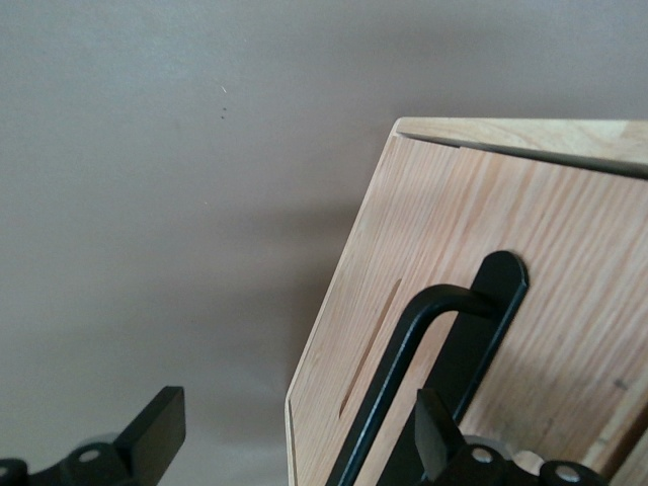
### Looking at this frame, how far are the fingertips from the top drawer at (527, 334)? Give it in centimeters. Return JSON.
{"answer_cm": 8.9}

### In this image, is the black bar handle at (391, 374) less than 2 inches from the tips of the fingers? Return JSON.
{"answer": true}

